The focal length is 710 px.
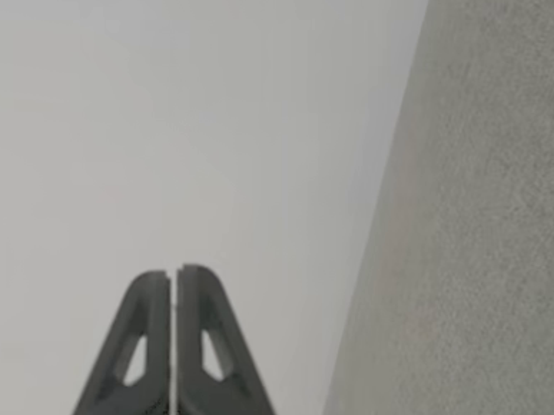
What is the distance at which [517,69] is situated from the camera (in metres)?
0.284

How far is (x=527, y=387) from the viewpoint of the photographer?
270 mm

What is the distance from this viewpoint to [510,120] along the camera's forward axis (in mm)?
287

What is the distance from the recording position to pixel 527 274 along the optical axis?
0.894ft
